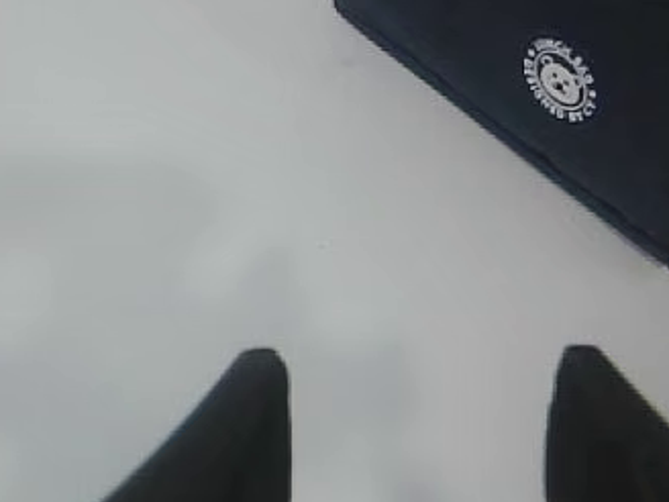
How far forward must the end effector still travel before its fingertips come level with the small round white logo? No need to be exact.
258 mm
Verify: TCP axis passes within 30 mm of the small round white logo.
no
